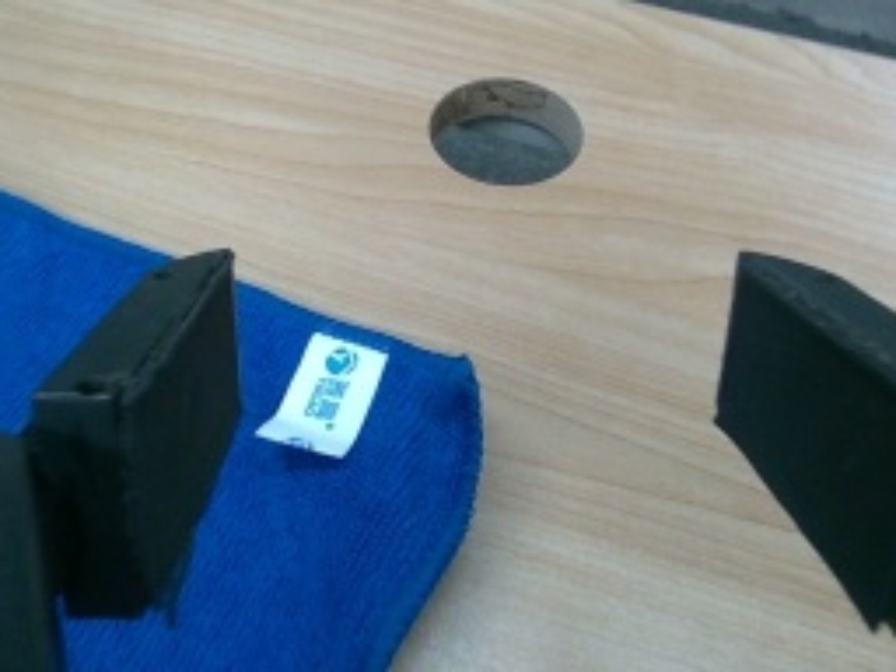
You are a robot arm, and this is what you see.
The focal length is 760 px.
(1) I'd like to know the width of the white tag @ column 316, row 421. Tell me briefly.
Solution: Best guess: 2.1 centimetres.
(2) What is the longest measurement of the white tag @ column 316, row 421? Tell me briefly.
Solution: Probably 2.9 centimetres.
